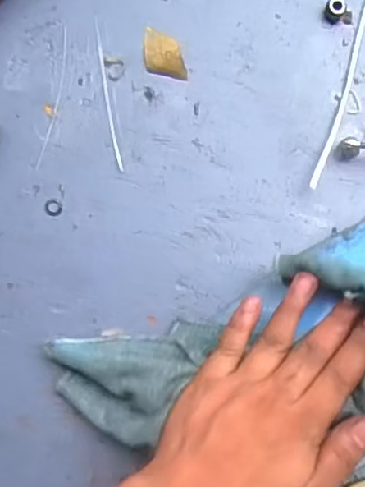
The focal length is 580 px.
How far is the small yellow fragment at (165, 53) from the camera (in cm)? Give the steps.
Endpoints: (145, 28), (186, 80)
True span: about 4.9 cm
Span in the image = sqrt((186 - 145)^2 + (80 - 28)^2) = 66 px
Depth = focal length * true span / span in the image = 580 * 4.9 / 66 = 43.1 cm
